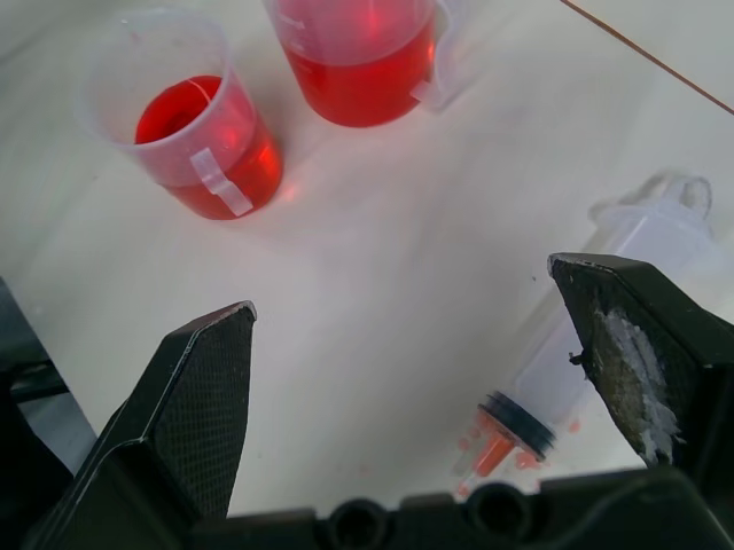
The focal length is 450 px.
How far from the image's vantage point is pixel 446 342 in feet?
0.79

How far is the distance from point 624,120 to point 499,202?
95 millimetres

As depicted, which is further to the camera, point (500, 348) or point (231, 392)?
point (500, 348)

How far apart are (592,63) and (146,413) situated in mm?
324

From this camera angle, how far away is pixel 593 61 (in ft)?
0.94

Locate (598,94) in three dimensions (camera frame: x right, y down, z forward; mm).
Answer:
(147, -112, 278)

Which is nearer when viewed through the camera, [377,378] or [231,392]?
[231,392]

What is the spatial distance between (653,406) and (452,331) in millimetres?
175

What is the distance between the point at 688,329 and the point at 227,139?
0.672ft

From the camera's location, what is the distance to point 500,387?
0.752 feet

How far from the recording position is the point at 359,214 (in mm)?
267

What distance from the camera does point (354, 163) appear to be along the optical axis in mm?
277

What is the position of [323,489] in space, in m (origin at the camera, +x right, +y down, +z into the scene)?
(-0.018, 0.107, 0.225)

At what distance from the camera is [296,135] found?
0.936ft

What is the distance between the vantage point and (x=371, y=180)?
273mm

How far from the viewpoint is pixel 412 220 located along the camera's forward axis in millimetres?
264

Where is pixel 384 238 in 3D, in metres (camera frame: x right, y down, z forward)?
(0.014, -0.021, 0.262)

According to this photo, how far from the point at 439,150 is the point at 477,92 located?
1.90 inches

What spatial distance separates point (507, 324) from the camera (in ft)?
0.79

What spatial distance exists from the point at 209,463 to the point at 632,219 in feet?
0.84
